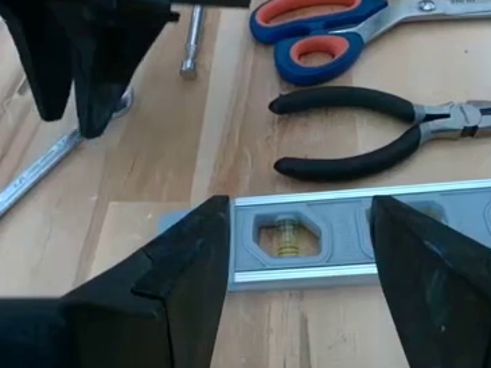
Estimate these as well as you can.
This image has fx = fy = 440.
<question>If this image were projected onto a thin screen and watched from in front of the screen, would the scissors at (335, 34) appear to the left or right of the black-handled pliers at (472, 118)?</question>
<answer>left</answer>
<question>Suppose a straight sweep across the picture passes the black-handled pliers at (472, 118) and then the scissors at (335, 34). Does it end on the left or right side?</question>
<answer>left</answer>
